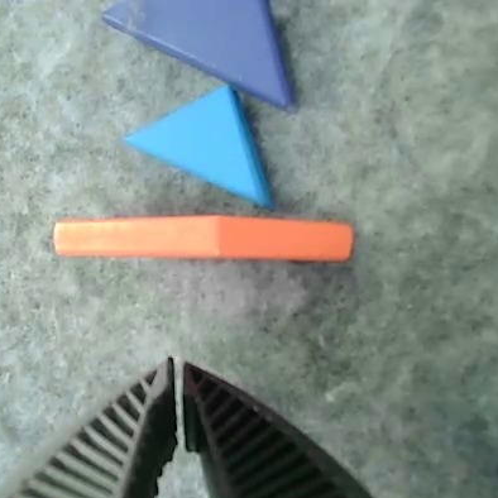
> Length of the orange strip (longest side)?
about 0.08 m
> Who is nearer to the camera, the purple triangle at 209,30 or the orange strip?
the orange strip
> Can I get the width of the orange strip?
about 0.01 m
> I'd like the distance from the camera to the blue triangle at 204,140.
about 0.17 m
